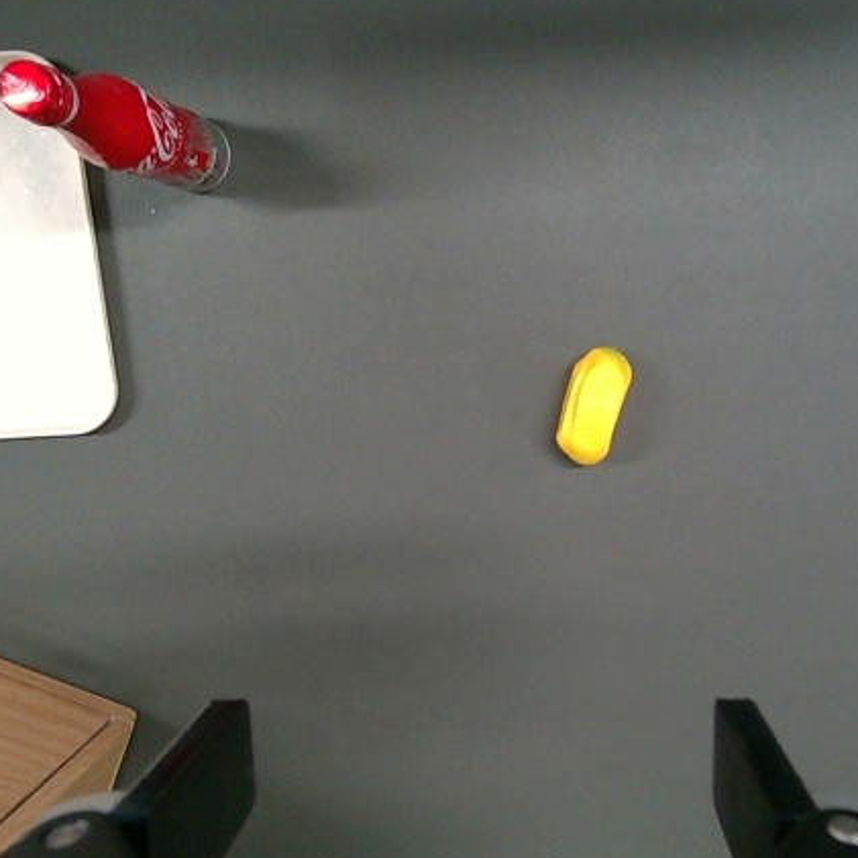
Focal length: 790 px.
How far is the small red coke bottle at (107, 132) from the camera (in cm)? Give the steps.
Real size ≈ 4.8 cm
Opposite edges: (94, 161), (131, 84)
Apparent size = √((131 − 94)² + (161 − 84)²) = 85 px
Depth = focal length × real size / apparent size = 790 × 4.8 / 85 = 44.6 cm
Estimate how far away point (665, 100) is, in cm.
54.5
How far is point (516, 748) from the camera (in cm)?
63.2
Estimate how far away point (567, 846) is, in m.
0.647
